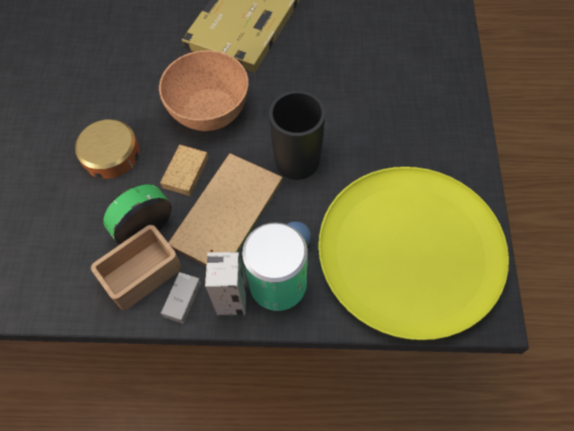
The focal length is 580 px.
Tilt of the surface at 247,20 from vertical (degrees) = 90 deg
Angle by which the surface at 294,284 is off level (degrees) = 90 deg
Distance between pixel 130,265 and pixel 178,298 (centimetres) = 9 cm
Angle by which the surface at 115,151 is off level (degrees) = 0 deg
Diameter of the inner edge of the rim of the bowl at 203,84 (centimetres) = 12 cm
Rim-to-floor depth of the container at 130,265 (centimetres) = 4 cm
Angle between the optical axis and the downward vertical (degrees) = 27 deg
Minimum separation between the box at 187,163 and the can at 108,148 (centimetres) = 5 cm
